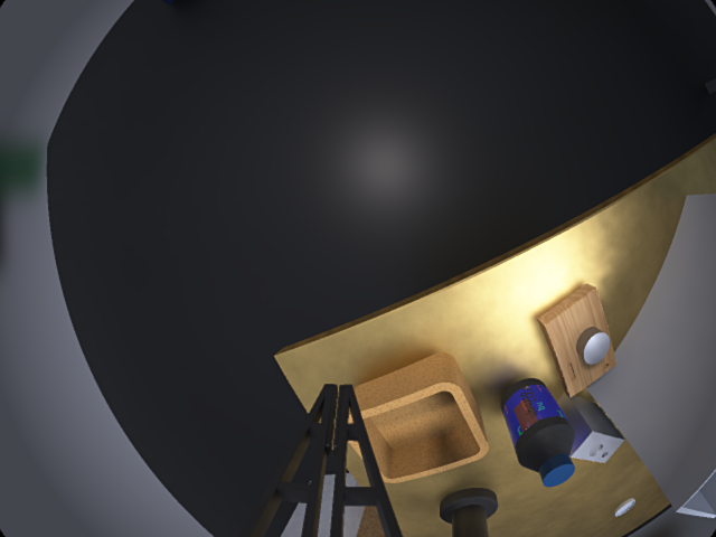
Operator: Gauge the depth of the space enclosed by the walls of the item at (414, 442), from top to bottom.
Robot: approx. 2.0 in
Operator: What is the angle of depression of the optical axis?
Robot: approx. 74 degrees
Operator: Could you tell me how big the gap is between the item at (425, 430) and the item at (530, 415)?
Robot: approx. 1.0 in
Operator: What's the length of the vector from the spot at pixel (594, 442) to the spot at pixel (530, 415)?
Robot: approx. 3.6 in
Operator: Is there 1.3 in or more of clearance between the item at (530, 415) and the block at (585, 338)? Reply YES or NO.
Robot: NO
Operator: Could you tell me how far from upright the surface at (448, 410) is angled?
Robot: approx. 90 degrees
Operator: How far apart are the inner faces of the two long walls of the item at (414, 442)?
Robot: approx. 3.7 in
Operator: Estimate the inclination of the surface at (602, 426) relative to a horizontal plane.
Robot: approx. 90 degrees
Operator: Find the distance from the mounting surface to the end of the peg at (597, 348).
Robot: approx. 0.7 in
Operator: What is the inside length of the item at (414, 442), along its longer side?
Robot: approx. 4.3 in
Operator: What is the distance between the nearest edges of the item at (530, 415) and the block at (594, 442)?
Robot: approx. 0.7 in
